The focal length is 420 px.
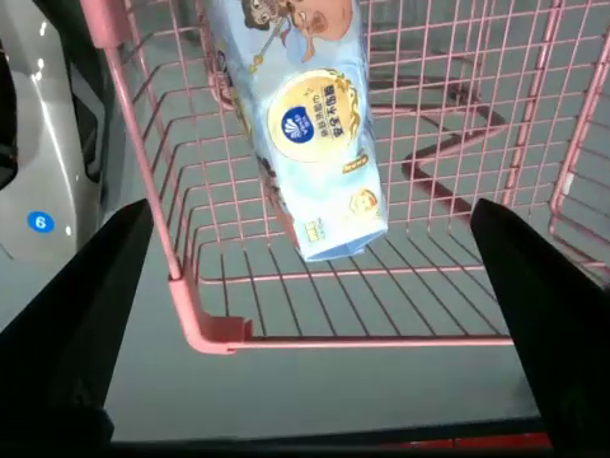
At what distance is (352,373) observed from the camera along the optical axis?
4.980 feet

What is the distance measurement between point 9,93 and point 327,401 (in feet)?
4.660

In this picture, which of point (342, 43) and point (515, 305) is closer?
point (515, 305)

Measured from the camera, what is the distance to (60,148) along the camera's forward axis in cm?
72.7

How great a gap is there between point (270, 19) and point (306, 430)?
179.3cm

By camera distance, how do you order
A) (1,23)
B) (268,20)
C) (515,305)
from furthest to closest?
(1,23), (268,20), (515,305)

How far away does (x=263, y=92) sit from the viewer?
0.233 metres

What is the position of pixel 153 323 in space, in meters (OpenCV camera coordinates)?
(-0.457, 0.283, 1.218)

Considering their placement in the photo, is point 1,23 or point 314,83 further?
point 1,23

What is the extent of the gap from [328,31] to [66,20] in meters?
0.698

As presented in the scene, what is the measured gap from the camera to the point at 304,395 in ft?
5.167

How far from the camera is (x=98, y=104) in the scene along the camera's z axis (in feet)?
2.597

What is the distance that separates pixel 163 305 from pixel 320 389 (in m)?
0.707

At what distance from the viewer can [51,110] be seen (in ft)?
2.261

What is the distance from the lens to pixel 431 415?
1716 millimetres

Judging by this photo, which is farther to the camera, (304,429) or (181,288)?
(304,429)

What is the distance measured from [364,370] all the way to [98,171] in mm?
1129

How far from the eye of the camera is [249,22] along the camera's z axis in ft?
0.721

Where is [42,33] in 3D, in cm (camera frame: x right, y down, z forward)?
(-42.0, -31.2, 63.5)

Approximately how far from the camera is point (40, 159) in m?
0.733

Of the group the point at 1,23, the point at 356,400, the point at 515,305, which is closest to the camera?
the point at 515,305

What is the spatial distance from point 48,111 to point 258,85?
631mm

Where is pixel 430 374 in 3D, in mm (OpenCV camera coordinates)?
(445, 525, 1540)
